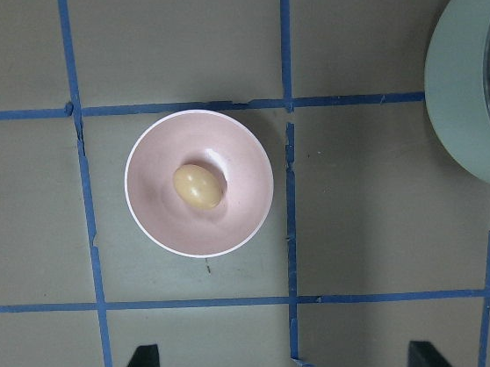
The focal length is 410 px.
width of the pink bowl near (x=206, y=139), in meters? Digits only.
0.148
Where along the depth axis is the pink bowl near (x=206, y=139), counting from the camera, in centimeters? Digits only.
45.0
